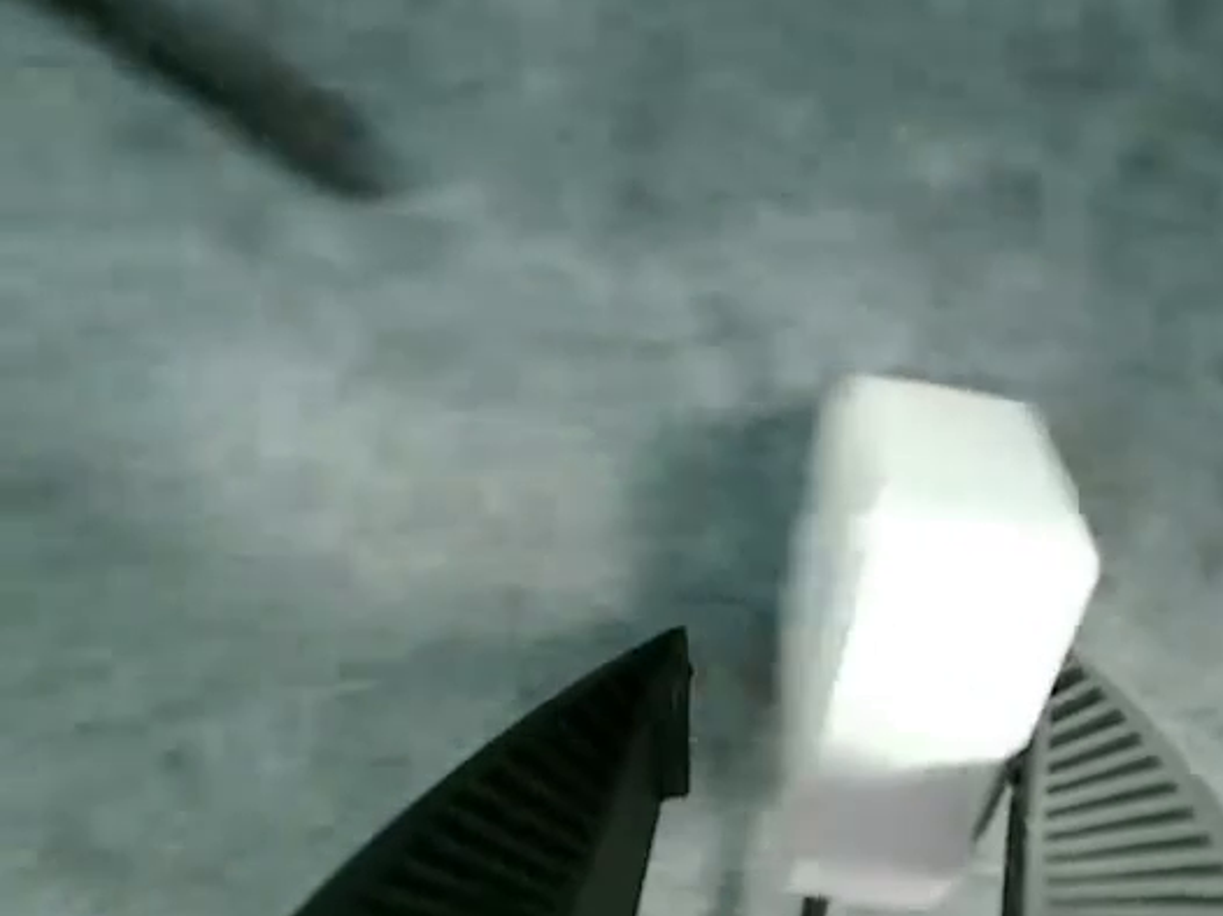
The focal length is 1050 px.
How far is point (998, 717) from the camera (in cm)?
9.5
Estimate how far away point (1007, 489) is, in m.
0.090
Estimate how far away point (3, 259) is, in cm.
9.4
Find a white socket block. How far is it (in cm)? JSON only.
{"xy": [942, 566], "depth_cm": 8.6}
